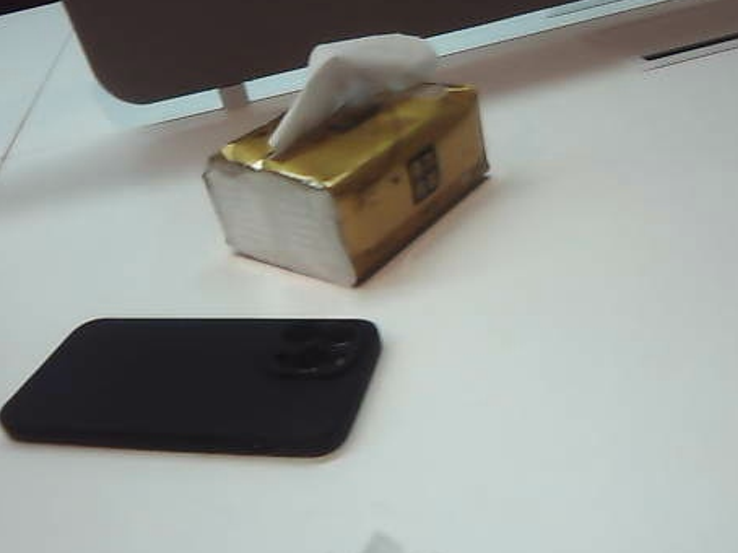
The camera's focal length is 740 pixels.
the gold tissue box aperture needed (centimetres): 8
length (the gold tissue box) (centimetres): 16
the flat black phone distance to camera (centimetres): 32
